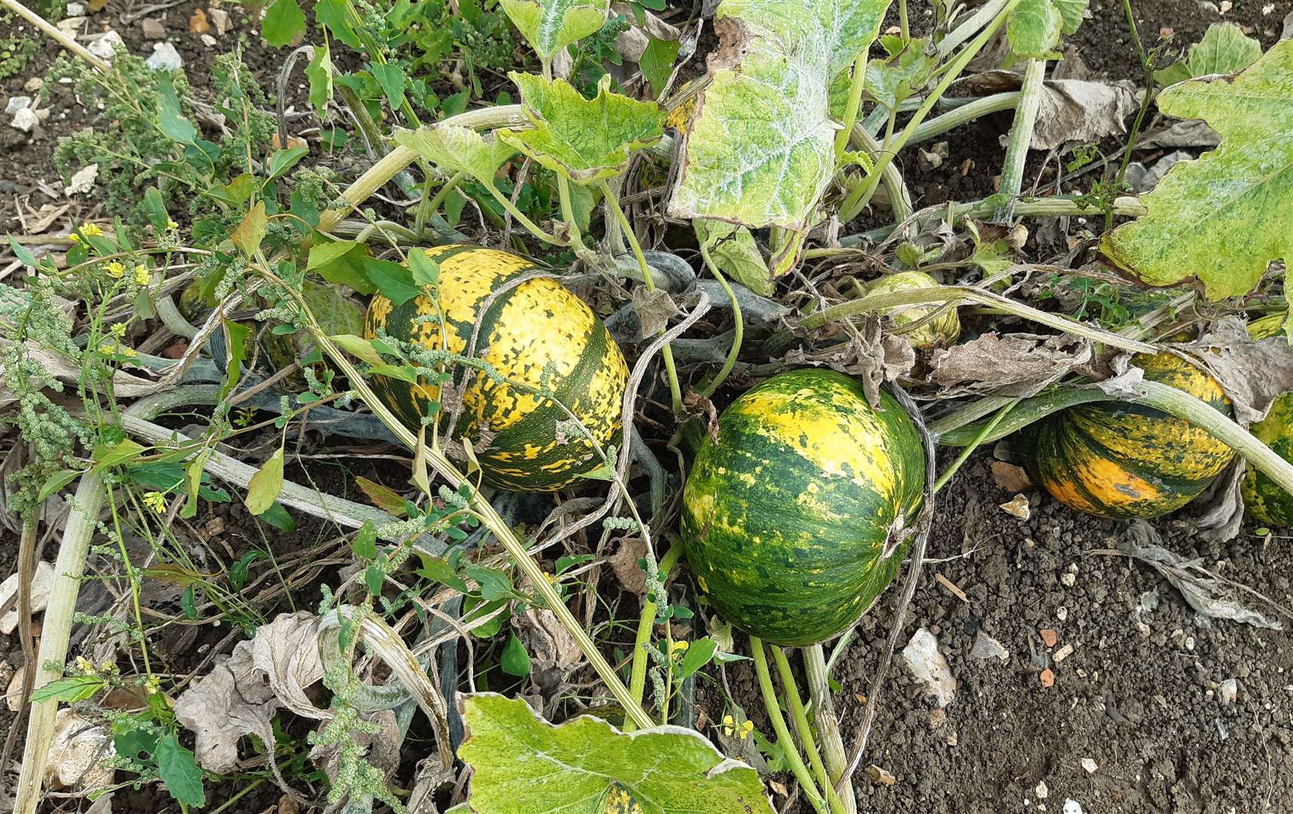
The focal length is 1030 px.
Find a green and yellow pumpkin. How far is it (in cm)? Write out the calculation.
Position in the image: (801, 506)
Edges: (752, 632), (853, 379)
Span in pixels = √((853 - 752)² + (632 - 379)²) = 272 px
Actual span ≈ 22.4 cm
Depth = focal length · actual span / span in pixels = 1030 · 22.4 / 272 = 84.8 cm
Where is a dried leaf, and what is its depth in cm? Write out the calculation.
Position in the image: (1007, 363)
Edges: (929, 374), (1090, 353)
Span in pixels = √((1090 - 929)² + (374 - 353)²) = 162 px
Actual span ≈ 13.8 cm
Depth = focal length · actual span / span in pixels = 1030 · 13.8 / 162 = 87.7 cm
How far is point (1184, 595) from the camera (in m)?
1.081
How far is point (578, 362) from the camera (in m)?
0.831
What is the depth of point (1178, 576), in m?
1.076
